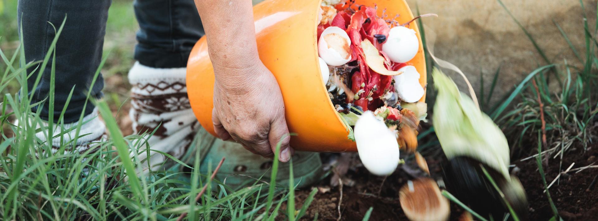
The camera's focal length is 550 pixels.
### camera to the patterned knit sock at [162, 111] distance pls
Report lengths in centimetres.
~70.9cm

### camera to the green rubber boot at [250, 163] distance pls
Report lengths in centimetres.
~66.6cm

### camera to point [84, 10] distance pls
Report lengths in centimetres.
~52.4cm

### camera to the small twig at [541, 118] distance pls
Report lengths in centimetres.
~61.1cm

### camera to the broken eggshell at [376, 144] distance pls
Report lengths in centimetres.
~46.4cm

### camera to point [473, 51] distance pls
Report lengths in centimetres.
~72.9cm

